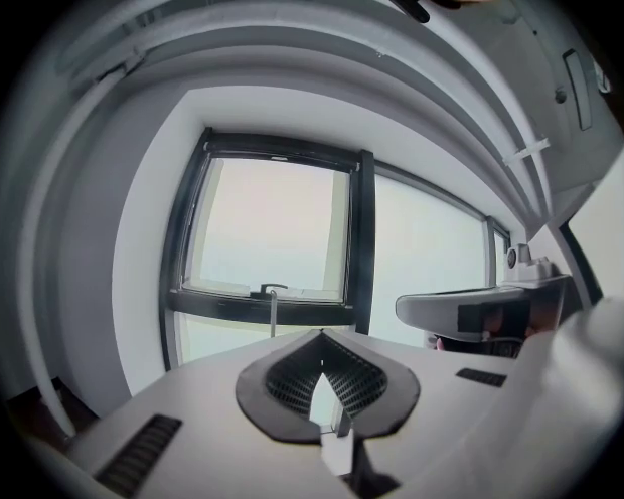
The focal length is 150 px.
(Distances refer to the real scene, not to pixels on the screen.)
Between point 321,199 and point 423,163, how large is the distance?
697 millimetres

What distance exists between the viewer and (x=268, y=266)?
2.306 ft

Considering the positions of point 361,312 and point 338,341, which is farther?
point 361,312

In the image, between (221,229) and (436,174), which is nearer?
(221,229)

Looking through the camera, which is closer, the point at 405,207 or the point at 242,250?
the point at 242,250

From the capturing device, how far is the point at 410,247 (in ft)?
2.766

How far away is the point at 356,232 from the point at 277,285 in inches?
17.82

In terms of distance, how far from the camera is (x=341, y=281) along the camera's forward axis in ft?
2.429

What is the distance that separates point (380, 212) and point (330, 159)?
0.416m

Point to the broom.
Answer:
(272, 317)

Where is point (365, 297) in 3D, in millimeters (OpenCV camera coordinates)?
(243, 217, 645)

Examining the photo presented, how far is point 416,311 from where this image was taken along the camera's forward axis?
10.0cm

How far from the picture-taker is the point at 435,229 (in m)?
0.917

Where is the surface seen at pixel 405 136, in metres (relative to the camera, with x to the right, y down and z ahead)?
(0.469, -0.582, 0.593)

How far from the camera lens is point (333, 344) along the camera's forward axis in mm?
90

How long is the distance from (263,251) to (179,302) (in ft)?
1.506

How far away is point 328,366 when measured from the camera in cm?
9.3

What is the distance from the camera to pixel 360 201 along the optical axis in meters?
0.722
